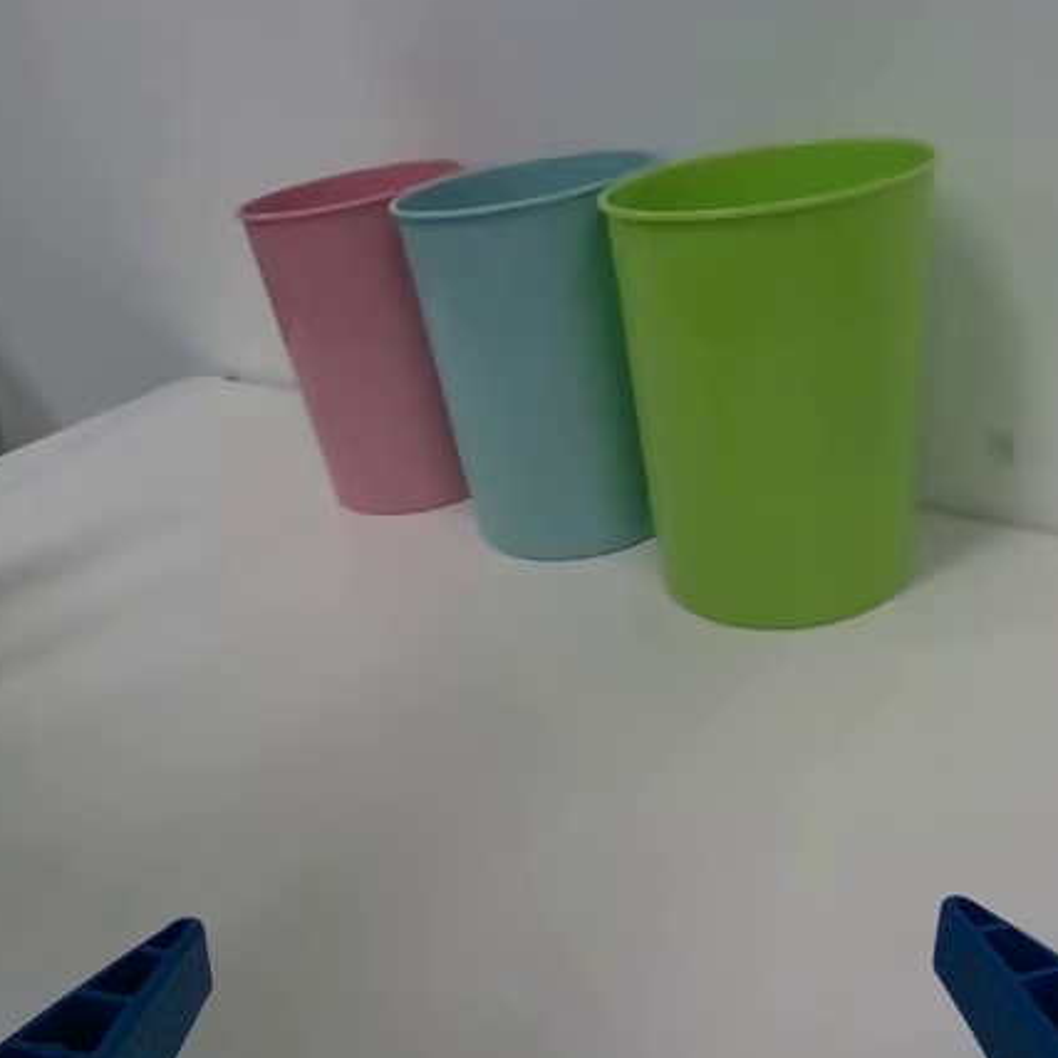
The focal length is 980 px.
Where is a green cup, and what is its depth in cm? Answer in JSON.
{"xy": [774, 343], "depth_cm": 44.7}
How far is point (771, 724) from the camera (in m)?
0.476
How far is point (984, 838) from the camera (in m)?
0.395
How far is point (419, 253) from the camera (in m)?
0.553
